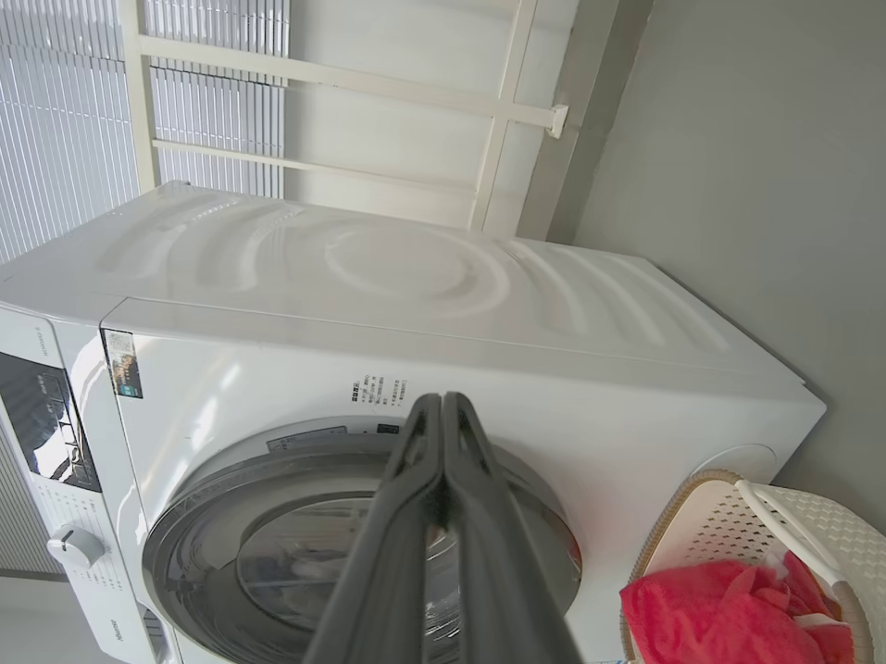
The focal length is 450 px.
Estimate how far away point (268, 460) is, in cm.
39.1
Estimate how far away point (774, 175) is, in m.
0.555
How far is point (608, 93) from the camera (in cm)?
95.6
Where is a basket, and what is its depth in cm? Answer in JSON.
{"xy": [727, 517], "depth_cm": 47.1}
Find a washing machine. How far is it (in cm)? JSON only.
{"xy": [217, 339], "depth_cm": 38.0}
